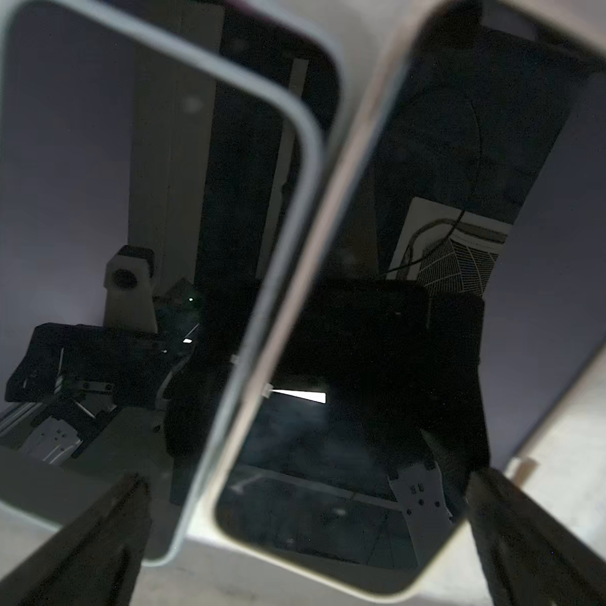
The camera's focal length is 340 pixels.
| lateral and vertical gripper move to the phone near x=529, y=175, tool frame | 2.1 in to the right; 3.0 in up |
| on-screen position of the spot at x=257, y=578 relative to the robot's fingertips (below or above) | below |
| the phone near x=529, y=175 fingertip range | 3.8 in |
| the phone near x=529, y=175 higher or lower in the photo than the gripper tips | higher |
